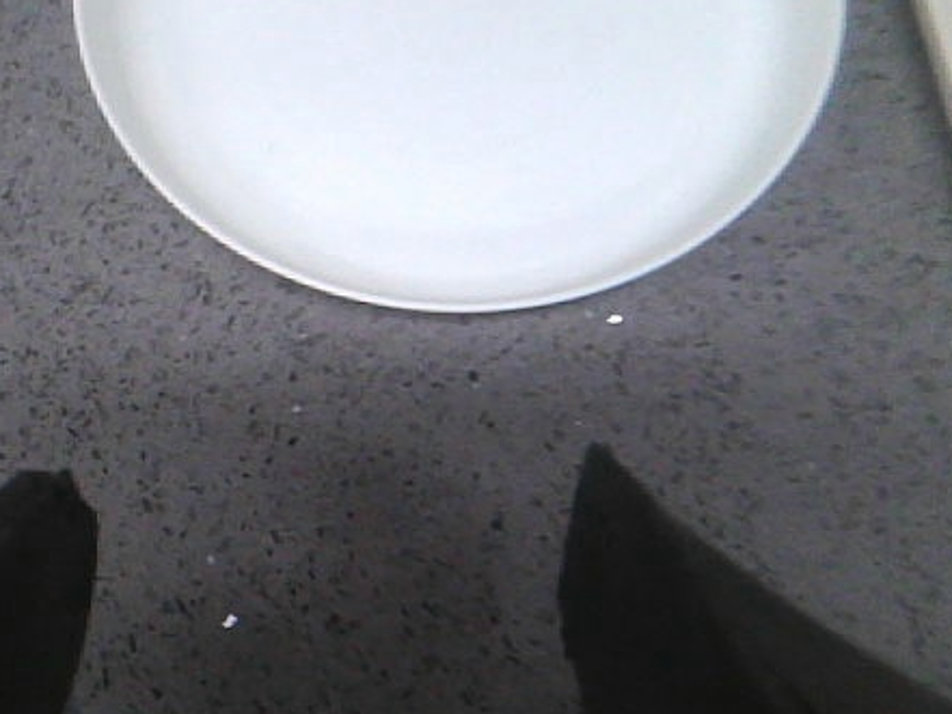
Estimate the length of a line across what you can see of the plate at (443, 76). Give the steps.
True size ≈ 17.2 cm
Edges: (89, 75), (832, 75)
Apparent size = 832 - 89 = 743 px
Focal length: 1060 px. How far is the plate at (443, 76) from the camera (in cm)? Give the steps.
Distance = focal length · true size / apparent size = 1060 · 17.2 / 743 = 24.5 cm
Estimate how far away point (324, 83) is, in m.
0.27
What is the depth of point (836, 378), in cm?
23.6
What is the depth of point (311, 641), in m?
0.22
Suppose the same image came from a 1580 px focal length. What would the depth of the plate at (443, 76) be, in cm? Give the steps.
Distance = focal length · true size / apparent size = 1580 · 17.2 / 743 = 36.6 cm
